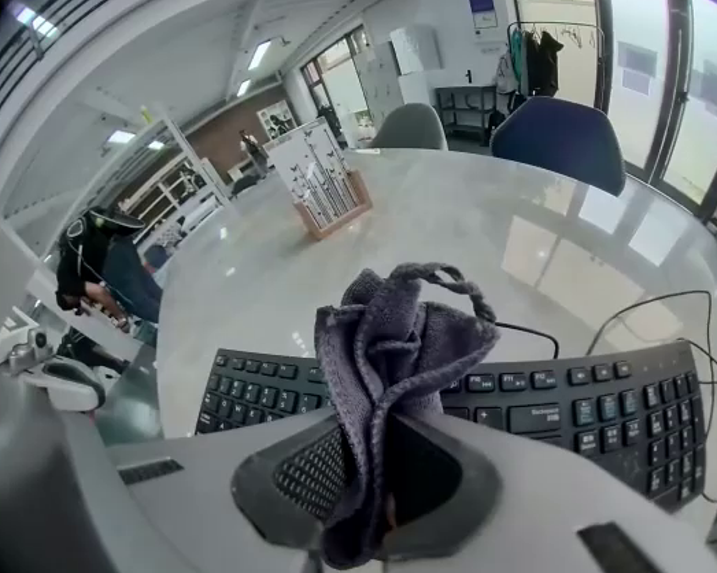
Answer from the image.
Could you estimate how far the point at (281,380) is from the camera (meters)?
About 0.15 m from the camera.

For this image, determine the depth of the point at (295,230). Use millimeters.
Estimated at 343 mm.

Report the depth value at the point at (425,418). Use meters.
0.08 m or so.

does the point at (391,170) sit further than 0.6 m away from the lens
No.

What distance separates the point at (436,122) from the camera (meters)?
I'd estimate 0.62 m.

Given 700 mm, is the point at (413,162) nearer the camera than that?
Yes.

